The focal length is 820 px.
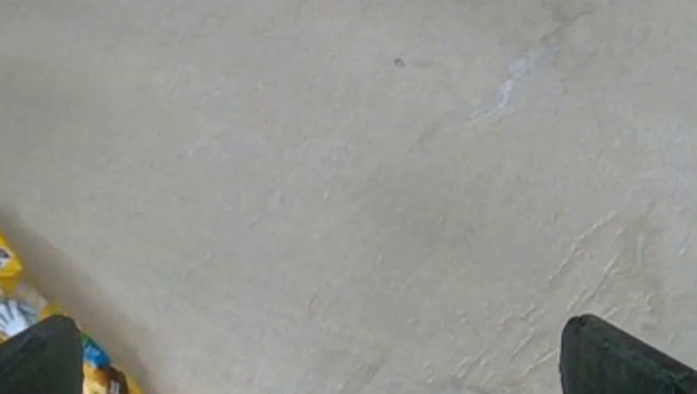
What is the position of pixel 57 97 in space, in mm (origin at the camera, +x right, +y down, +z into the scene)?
(-92, -31, 259)

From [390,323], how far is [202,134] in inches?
3.24

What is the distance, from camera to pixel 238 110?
255mm

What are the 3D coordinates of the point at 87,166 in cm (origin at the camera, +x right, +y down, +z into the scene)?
(-8.3, -0.9, 25.8)

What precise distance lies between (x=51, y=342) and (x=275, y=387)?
0.128 m

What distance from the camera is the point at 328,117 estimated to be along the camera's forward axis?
0.830 ft

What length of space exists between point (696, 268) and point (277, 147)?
131 mm

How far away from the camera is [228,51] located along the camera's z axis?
256mm

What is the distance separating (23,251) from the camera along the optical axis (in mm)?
258

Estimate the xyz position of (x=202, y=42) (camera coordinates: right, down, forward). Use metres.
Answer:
(-0.046, -0.048, 0.256)

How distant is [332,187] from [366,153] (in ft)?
0.048

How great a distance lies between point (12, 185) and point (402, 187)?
0.407 ft

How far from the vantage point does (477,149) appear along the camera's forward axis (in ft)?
0.819

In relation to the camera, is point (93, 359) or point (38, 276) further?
point (38, 276)

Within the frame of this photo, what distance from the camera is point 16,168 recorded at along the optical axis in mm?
259

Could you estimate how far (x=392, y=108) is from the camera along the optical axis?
25.2cm

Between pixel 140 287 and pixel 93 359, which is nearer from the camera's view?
pixel 93 359

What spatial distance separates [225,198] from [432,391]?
8.7 cm

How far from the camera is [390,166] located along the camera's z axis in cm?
25.1

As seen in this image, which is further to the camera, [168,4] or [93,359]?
[168,4]

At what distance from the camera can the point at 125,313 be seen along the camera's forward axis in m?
0.255
